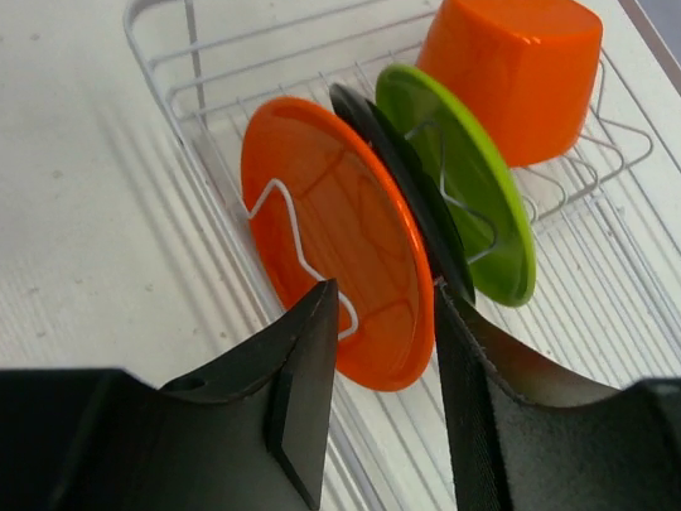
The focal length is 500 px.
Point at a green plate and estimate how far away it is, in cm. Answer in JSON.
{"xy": [411, 100], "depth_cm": 26.4}
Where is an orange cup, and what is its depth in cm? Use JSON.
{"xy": [510, 46], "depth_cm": 26.2}
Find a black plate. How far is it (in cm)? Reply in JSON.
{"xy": [358, 112], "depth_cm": 22.7}
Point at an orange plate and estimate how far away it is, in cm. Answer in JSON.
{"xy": [361, 239], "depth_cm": 21.0}
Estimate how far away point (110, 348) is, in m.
0.268
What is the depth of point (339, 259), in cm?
22.6
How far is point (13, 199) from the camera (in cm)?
27.4
